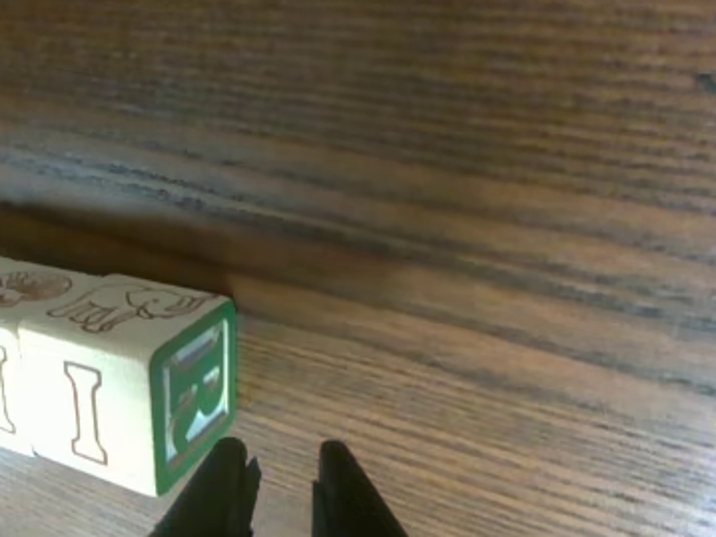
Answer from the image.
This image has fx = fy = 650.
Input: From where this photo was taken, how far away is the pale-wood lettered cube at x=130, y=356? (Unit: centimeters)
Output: roughly 11.1 cm
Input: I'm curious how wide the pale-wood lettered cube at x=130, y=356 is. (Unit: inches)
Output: roughly 1.6 in
